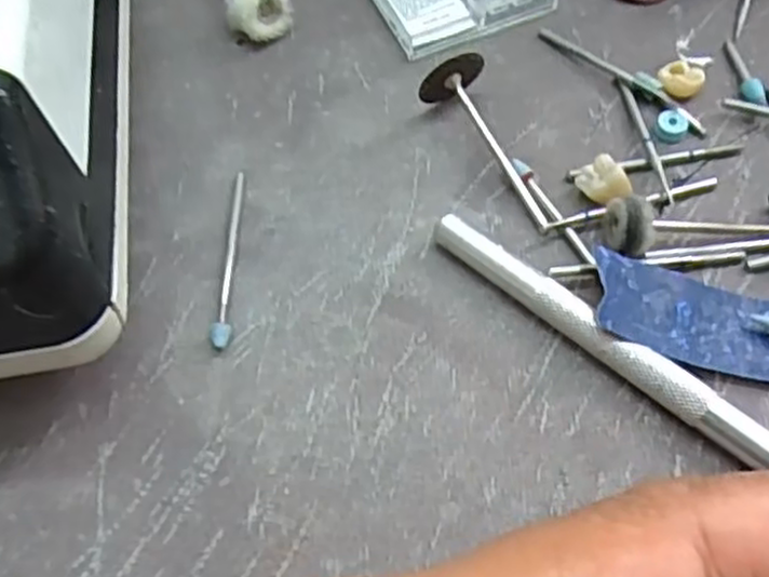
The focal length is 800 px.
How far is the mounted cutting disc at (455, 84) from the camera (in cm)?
18.6
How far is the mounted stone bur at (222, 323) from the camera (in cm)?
18.0
